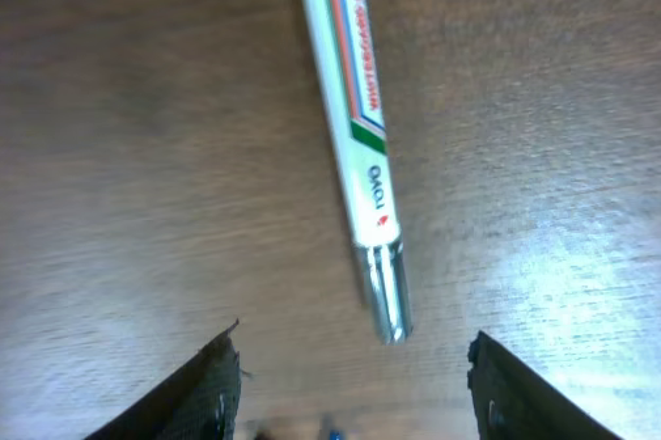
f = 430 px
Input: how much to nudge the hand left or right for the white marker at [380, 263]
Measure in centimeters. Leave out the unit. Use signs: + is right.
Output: +0.7
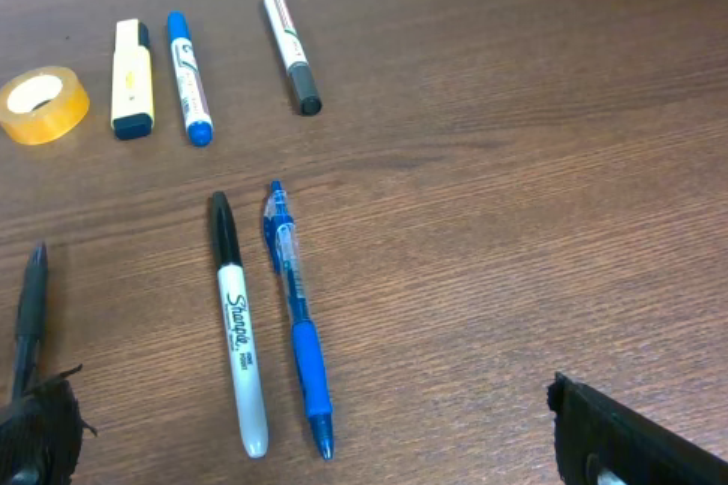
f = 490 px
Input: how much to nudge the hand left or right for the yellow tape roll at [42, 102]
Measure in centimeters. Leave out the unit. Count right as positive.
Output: -17.9
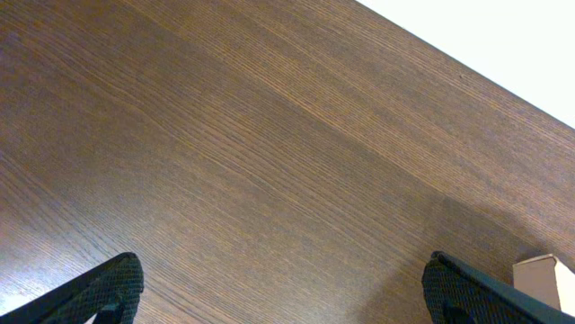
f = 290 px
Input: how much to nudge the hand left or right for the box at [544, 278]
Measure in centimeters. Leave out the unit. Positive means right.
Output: +27.7
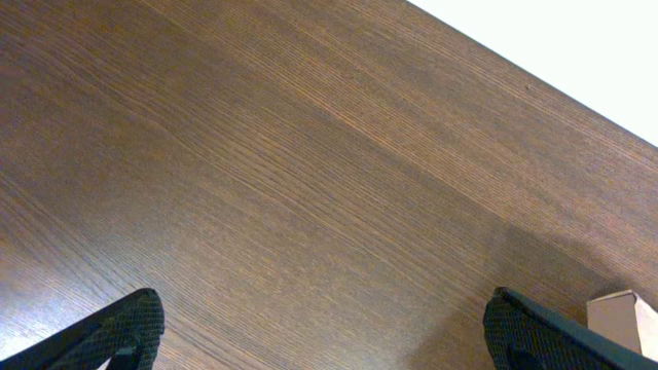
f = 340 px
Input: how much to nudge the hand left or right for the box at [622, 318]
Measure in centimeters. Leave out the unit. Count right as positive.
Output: +27.6
